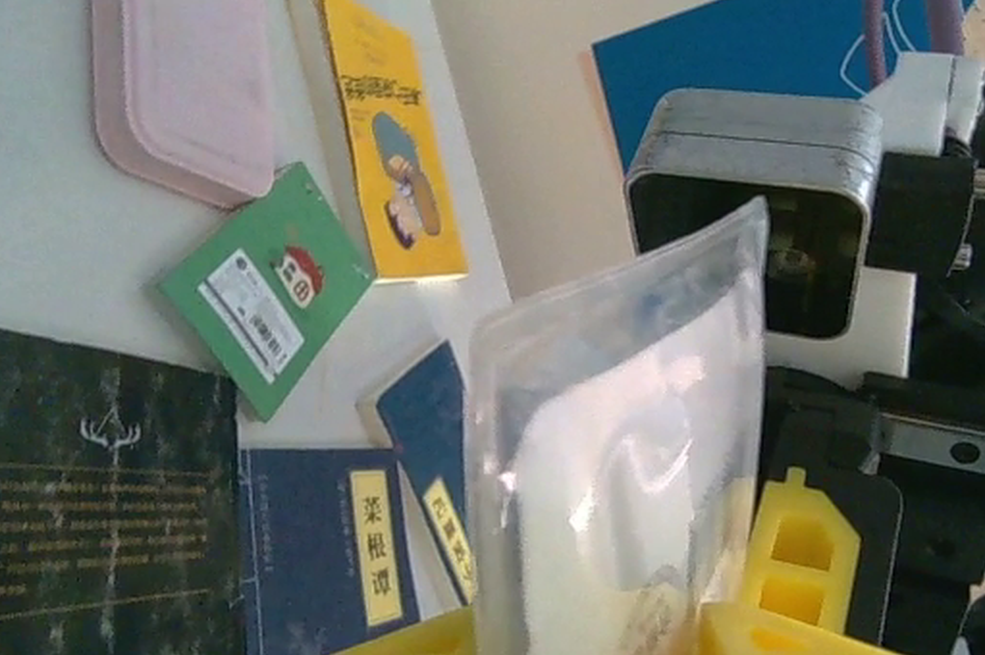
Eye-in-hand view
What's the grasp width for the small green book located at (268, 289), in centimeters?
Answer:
Roughly 8.9 cm.
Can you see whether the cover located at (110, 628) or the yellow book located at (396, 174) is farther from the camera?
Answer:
The yellow book is further.
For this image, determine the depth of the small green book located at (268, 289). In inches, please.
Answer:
Estimated at 16.6 in.
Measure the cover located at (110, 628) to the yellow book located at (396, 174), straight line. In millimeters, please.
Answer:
Straight line: 372 mm.
